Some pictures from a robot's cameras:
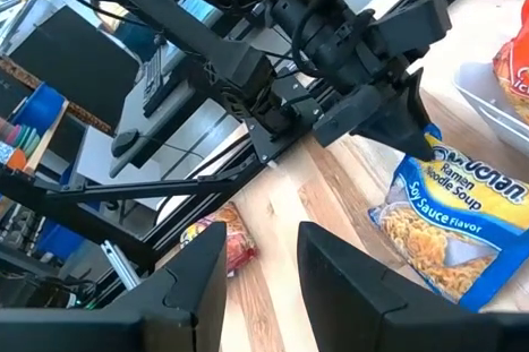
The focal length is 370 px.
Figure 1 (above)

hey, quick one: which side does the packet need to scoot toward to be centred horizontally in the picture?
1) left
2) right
1

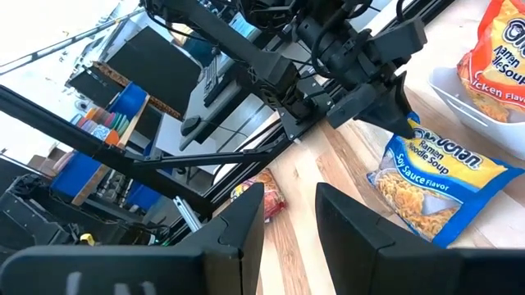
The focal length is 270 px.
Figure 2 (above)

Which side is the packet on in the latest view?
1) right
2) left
1

